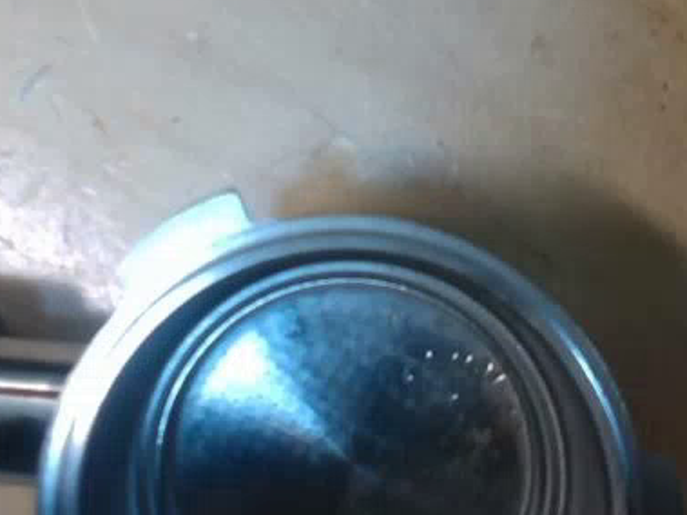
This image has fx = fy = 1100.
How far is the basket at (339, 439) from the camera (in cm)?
9.9
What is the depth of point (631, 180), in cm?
13.8
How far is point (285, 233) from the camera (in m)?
0.10
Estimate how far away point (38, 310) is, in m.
0.15
